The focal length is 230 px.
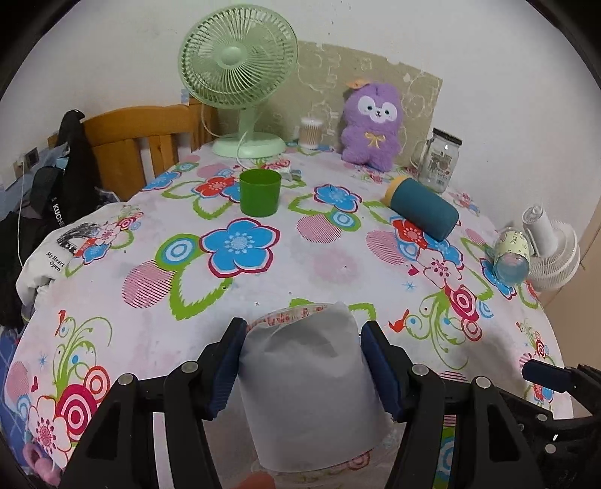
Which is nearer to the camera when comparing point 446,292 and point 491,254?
point 446,292

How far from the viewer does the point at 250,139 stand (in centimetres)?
45.2

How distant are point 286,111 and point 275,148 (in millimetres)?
140

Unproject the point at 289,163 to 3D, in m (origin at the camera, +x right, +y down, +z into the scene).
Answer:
(-0.026, -0.195, 0.423)

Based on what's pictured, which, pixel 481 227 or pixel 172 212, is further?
pixel 481 227

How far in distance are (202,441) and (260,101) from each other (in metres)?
0.46

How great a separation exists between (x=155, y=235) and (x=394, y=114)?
1.677 feet

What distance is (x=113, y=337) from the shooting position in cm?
13.6

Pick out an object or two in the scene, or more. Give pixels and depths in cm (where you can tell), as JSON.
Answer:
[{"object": "teal bottle", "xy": [423, 213], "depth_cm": 28.5}, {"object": "lidded glass jar", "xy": [440, 160]}, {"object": "pale label", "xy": [517, 242]}, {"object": "green desk fan", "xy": [239, 75], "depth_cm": 28.0}, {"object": "green cup", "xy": [260, 193], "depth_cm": 25.4}, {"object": "flowered tablecloth", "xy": [263, 293], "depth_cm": 19.4}]

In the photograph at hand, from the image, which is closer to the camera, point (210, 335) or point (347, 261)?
point (210, 335)

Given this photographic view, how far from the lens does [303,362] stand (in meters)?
0.09

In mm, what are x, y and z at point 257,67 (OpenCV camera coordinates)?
(-75, -321, 275)

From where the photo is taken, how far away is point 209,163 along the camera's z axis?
1.286 feet

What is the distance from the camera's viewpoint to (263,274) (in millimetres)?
211

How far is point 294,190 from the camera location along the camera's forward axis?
337 mm

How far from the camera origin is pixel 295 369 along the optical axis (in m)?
0.08

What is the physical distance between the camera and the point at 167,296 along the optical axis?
0.18 m

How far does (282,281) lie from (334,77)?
0.52 meters
